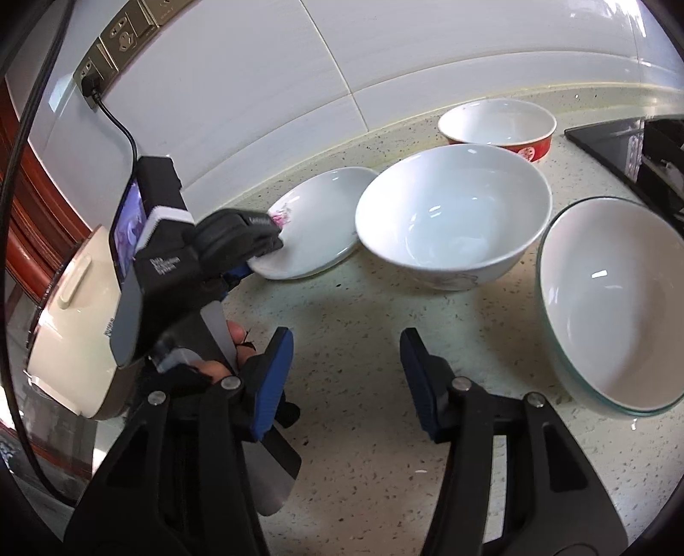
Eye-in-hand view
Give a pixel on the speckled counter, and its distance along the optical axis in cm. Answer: <364, 449>, 12 cm
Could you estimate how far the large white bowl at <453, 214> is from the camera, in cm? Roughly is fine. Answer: 17 cm
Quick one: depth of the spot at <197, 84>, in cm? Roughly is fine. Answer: 22 cm
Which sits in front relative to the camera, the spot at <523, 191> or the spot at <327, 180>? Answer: the spot at <523, 191>
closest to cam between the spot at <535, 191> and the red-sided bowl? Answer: the spot at <535, 191>
